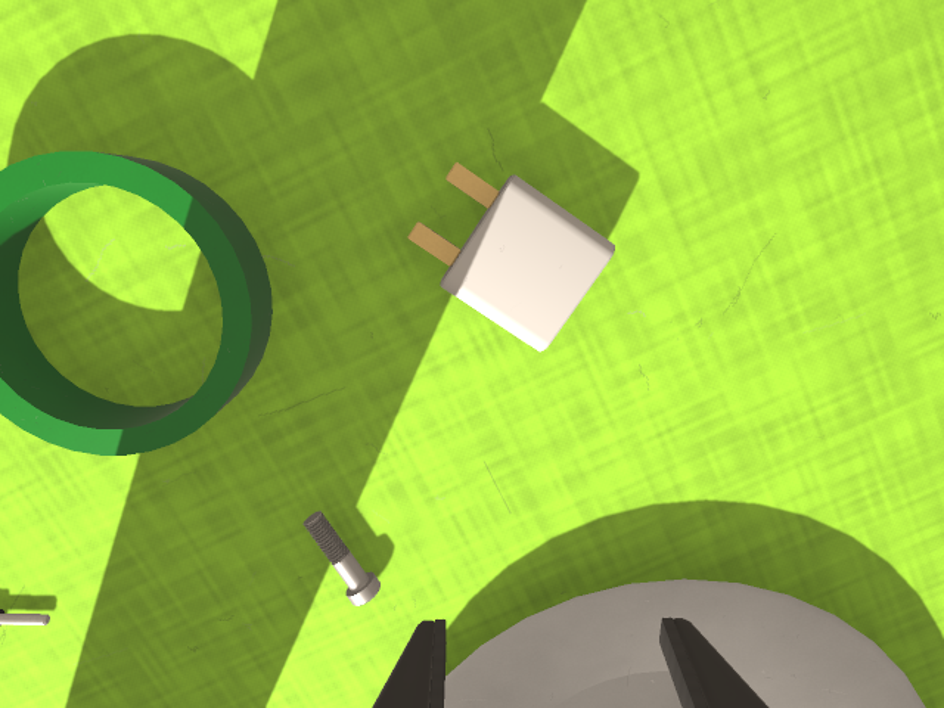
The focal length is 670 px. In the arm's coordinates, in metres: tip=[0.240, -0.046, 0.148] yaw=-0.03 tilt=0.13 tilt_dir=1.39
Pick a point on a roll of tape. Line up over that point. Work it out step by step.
Roll of tape: at (62, 398)
Going straight down, the gripper lands at: (497, 384)
Gap right in the picture ~ -0.145 m
Gap up in the picture ~ 0.000 m
Picture right, in the arm's axes = (cos(yaw), sin(yaw)) = (cos(-0.03), sin(-0.03)) = (1.000, -0.030)
Picture up, in the arm's axes = (-sin(yaw), cos(yaw)) = (0.030, 1.000)
Move = gap right * picture right + gap up * picture up = -0.145 * (1.000, -0.030) + 0.000 * (0.030, 1.000) = (-0.145, 0.004) m
Target = tip + move = (0.240, -0.046) + (-0.145, 0.004) = (0.095, -0.042) m
Length of the move = sqrt((-0.145)**2 + 0.004**2) = 0.145 m
Lined up to begin with (within 0.02 m)? 0.145 >= 0.02, so no
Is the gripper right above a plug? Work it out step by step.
Plug: at (519, 258)
Going straight down, the gripper lands at: (497, 384)
Gap right in the picture ~ 0.006 m
Gap up in the picture ~ 0.045 m
Picture right, in the arm's axes = (cos(yaw), sin(yaw)) = (cos(-0.03), sin(-0.03)) = (1.000, -0.030)
Picture up, in the arm's axes = (-sin(yaw), cos(yaw)) = (0.030, 1.000)
Move = gap right * picture right + gap up * picture up = 0.006 * (1.000, -0.030) + 0.045 * (0.030, 1.000) = (0.007, 0.045) m
Target = tip + move = (0.240, -0.046) + (0.007, 0.045) = (0.247, -0.001) m
Length of the move = sqrt(0.007**2 + 0.045**2) = 0.046 m
Lined up (within 0.02 m)? 0.046 >= 0.02, so no
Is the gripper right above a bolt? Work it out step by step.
Bolt: at (342, 561)
Going straight down, the gripper lands at: (497, 384)
Gap right in the picture ~ -0.055 m
Gap up in the picture ~ -0.063 m
Picture right, in the arm's axes = (cos(yaw), sin(yaw)) = (cos(-0.03), sin(-0.03)) = (1.000, -0.030)
Picture up, in the arm's axes = (-sin(yaw), cos(yaw)) = (0.030, 1.000)
Move = gap right * picture right + gap up * picture up = -0.055 * (1.000, -0.030) + (-0.063) * (0.030, 1.000) = (-0.057, -0.061) m
Target = tip + move = (0.240, -0.046) + (-0.057, -0.061) = (0.183, -0.107) m
Length of the move = sqrt((-0.057)**2 + (-0.061)**2) = 0.083 m
Lined up (within 0.02 m)? 0.083 >= 0.02, so no
